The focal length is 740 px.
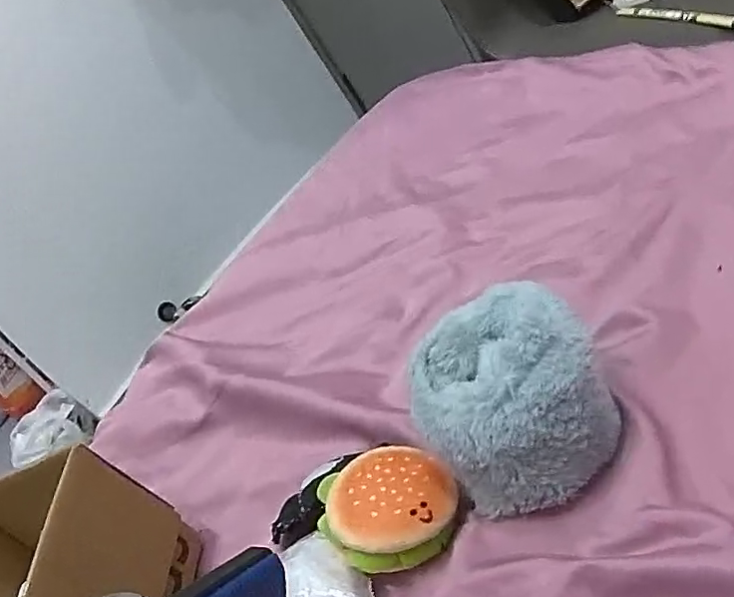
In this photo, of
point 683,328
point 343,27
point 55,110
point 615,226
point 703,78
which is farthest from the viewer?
point 343,27

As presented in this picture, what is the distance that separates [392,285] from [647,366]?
0.648 feet

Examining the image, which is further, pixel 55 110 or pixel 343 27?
pixel 343 27

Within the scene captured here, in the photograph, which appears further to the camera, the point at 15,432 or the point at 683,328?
the point at 15,432

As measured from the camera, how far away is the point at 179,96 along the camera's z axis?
1534 mm

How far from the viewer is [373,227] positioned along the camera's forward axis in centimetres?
52.1

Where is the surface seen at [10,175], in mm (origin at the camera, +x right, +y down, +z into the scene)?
(-726, -257, 1368)

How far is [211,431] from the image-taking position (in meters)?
0.469

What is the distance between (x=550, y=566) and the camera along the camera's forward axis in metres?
0.253

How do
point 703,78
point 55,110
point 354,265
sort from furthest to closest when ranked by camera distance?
point 55,110 → point 354,265 → point 703,78

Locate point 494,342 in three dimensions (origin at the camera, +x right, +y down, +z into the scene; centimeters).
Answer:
(4.8, 1.7, 28.1)

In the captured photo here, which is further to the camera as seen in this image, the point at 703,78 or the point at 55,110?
the point at 55,110

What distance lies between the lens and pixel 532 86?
0.533 meters

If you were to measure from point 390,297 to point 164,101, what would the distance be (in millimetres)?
1229

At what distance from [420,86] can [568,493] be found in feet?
1.546

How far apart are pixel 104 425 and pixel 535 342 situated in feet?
1.340

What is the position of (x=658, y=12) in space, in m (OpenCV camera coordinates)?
(0.250, -0.265, 0.602)

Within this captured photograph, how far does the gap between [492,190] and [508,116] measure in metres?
0.084

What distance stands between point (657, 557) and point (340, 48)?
5.204ft

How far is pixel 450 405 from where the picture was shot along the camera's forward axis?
27.8cm

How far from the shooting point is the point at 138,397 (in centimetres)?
55.4

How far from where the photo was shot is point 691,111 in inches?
16.19

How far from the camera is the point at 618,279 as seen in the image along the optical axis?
35.0 centimetres
